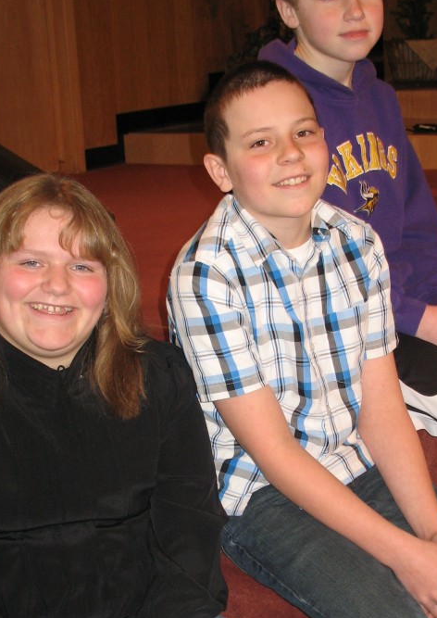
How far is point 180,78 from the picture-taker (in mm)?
6868

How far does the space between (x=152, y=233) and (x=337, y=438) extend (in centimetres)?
240

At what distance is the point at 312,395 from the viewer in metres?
1.50

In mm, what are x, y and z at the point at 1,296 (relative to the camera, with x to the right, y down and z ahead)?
(-286, -15, 1286)

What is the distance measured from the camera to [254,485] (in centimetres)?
149

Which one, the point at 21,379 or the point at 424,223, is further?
the point at 424,223

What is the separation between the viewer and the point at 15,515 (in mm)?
1229

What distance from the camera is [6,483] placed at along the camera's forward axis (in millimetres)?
1233

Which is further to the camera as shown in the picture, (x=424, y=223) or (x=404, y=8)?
(x=404, y=8)

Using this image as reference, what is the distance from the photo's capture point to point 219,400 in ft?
4.71

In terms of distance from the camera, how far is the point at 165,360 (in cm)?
137

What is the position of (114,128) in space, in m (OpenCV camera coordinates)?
(-0.66, -1.15, 6.28)

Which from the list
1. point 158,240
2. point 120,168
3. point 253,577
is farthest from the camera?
point 120,168

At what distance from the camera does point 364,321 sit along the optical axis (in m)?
1.55

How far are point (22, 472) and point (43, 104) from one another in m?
4.70

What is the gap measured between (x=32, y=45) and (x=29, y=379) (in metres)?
4.61

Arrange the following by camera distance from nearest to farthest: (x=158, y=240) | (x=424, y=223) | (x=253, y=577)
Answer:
(x=253, y=577) < (x=424, y=223) < (x=158, y=240)

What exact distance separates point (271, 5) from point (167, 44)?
31.2 inches

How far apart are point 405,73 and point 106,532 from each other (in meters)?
6.99

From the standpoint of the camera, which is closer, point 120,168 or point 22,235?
point 22,235

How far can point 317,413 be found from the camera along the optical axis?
1508 mm

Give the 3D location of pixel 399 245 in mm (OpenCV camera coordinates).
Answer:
(364, -126, 1960)

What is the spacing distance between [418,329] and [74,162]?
14.2 feet
